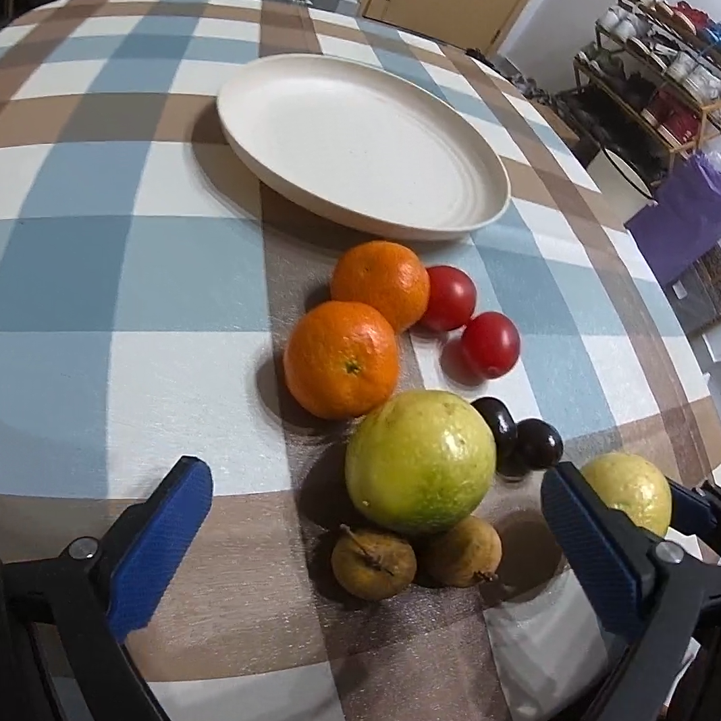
Q1. In the camera image, is the yellow-green fruit at x=628, y=483 up or down from the white plate at x=346, y=138?
A1. down

Q2. Camera stays still; the yellow-green fruit at x=628, y=483 moves. Right or left to be horizontally centred?
A2. left

Q3. Across the image, toward the yellow-green fruit at x=628, y=483, which way does the white plate at x=346, y=138 need to go? Left or right?
A3. right

Q4. When the large green-yellow fruit at x=421, y=456 is moved over to the white plate at x=346, y=138, does it end up farther from the camera or closer to it?
A4. farther

Q5. What displacement of the yellow-green fruit at x=628, y=483, in camera-frame left/right, up/down and forward/back, would make it coincide with the large green-yellow fruit at x=421, y=456? [inches] Count right and up and forward as positive.
A5. -3.2, 0.8, -0.6

Q6. In terms of width, is the large green-yellow fruit at x=421, y=456 larger than 4.4 inches?
A6. Nope

